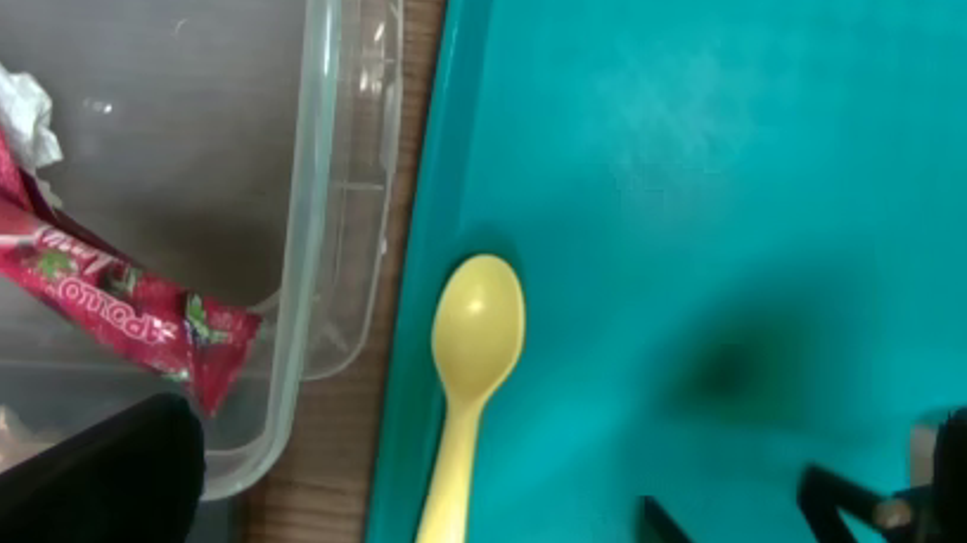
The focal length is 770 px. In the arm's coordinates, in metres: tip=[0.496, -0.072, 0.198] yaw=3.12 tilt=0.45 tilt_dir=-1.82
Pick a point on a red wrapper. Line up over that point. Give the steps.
Red wrapper: pixel (48, 252)
Spot straight below the gripper: (512, 246)
Error right in the picture ≈ -0.133 m
Error up in the picture ≈ 0.005 m
Picture right, in the arm's axes = (cos(yaw), sin(yaw)) = (cos(3.12), sin(3.12)) = (-1.000, 0.022)
Picture up, in the arm's axes = (-sin(yaw), cos(yaw)) = (-0.022, -1.000)
Move = error right · picture right + error up · picture up = -0.133 · (-1.000, 0.022) + 0.005 · (-0.022, -1.000) = (0.133, -0.008) m
New position = tip + move = (0.496, -0.072) + (0.133, -0.008) = (0.629, -0.080) m
Distance to move = √(0.133² + (-0.008)²) = 0.133 m
Already lined up (within 0.02 m)? 0.133 ≥ 0.02, so no
